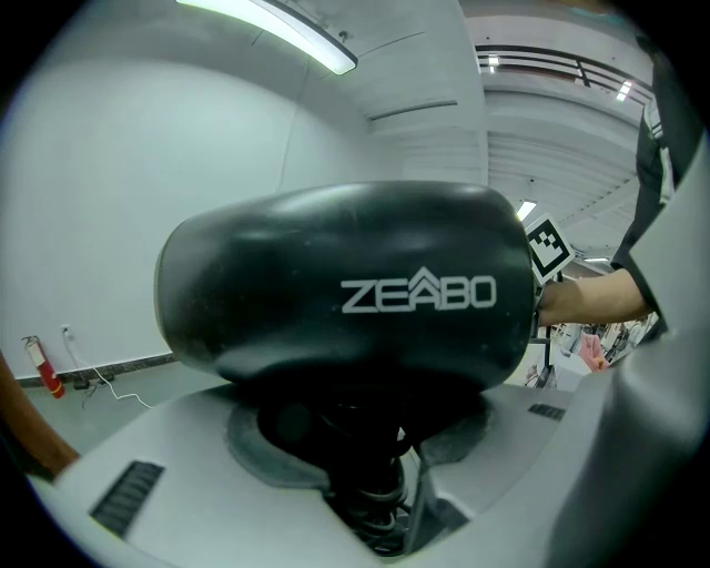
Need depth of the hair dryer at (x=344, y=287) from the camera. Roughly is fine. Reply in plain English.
I'd say 0.05 m.
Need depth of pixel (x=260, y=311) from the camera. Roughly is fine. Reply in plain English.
I'd say 0.05 m.
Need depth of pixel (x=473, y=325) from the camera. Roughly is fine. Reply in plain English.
I'd say 0.04 m.
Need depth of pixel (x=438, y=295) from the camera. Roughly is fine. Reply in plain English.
I'd say 0.04 m.
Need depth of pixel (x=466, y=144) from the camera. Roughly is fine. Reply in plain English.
I'd say 1.48 m.
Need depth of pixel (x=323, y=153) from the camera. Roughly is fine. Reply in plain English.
I'd say 1.36 m.
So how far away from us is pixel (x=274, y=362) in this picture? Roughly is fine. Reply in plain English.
Looks like 0.06 m.
